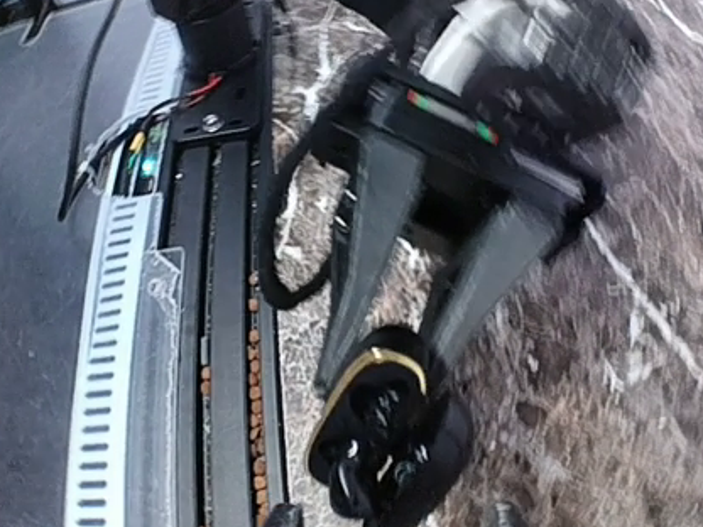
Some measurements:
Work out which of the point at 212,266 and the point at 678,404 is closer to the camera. the point at 678,404
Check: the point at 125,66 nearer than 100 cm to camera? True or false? true
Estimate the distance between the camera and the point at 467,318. 17.2 cm
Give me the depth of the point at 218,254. 36.3 cm
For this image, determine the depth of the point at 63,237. 38.4 cm
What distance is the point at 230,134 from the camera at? 41.6 cm
